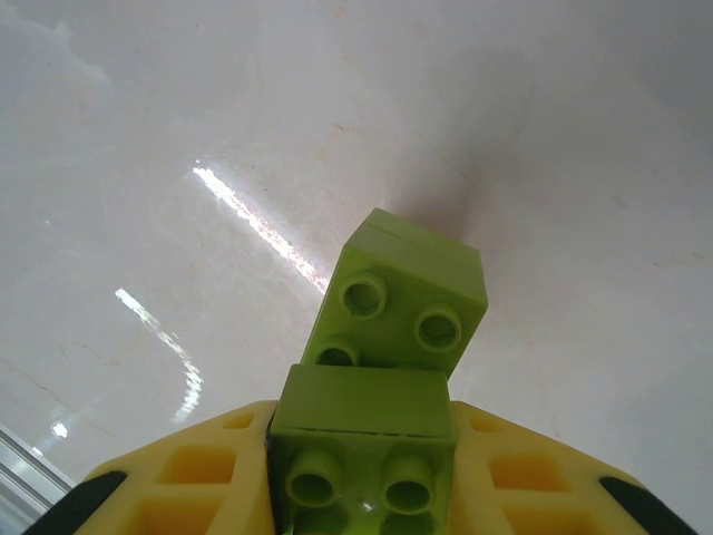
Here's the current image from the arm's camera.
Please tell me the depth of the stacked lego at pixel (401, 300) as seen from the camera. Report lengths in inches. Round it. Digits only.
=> 3
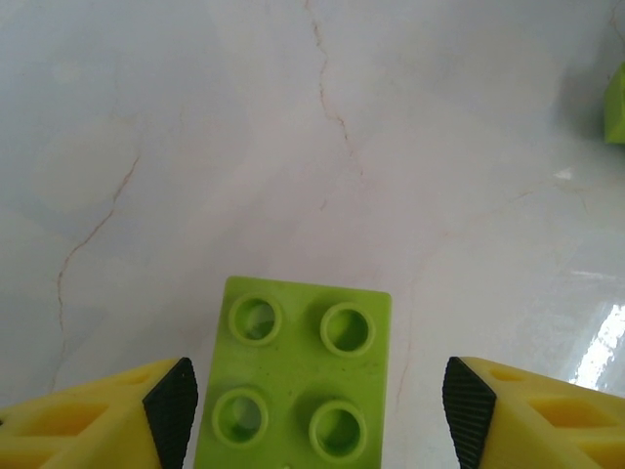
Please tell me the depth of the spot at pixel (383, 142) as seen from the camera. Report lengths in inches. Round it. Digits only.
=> 8
